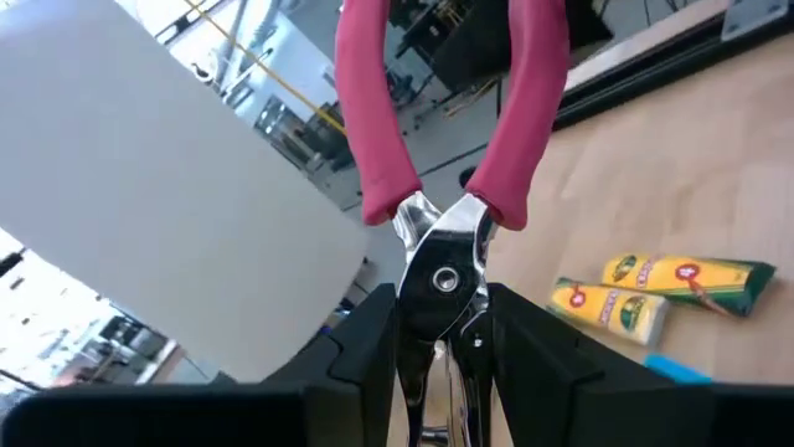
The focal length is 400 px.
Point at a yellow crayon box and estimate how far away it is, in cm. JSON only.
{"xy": [624, 311], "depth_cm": 28.5}
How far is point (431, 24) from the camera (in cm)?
465.8
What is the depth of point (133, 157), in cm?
24.5
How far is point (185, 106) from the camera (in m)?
0.259
